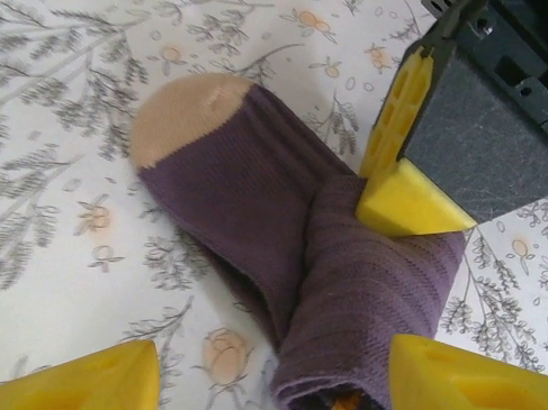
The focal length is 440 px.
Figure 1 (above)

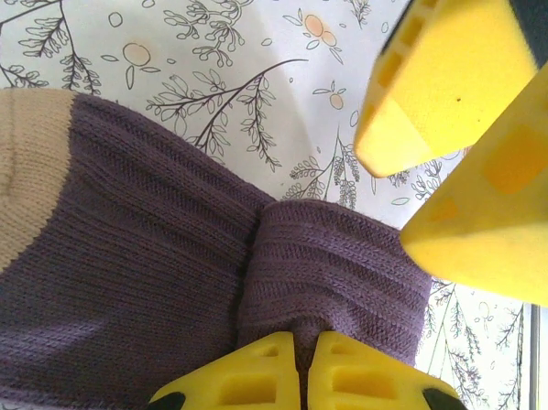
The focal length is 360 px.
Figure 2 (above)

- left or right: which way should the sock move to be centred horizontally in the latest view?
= right
